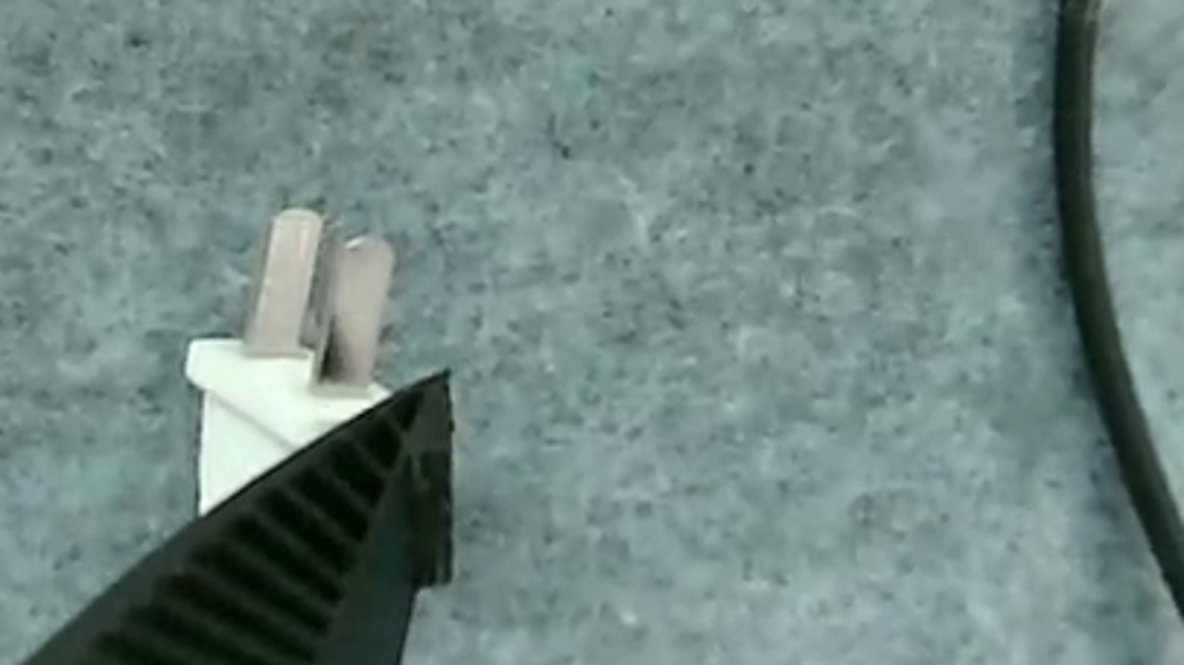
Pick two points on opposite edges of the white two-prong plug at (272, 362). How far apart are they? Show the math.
Real size ≈ 1.8 cm
Endpoints: (187, 358), (374, 367)
Size in the image = √((374 - 187)² + (367 - 358)²) = 187 px
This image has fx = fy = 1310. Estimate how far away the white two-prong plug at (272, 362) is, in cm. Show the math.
Distance from the camera = focal length × real size / size in the image = 1310 × 1.8 / 187 = 12.6 cm
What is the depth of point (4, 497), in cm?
14.1
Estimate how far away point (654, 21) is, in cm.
13.5
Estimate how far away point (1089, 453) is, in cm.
13.1
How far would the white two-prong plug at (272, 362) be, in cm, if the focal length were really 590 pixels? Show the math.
Distance from the camera = focal length × real size / size in the image = 590 × 1.8 / 187 = 5.7 cm
